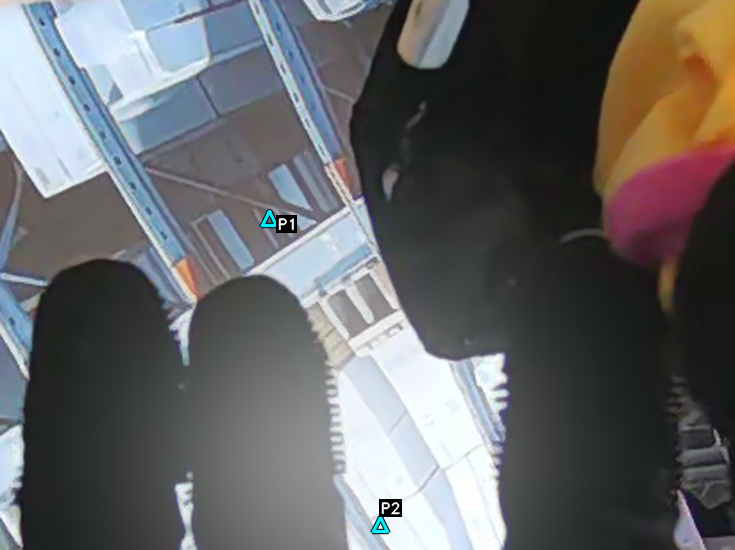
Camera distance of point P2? 711 mm.
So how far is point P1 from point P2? 243 mm.
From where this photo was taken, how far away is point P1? 742 mm.
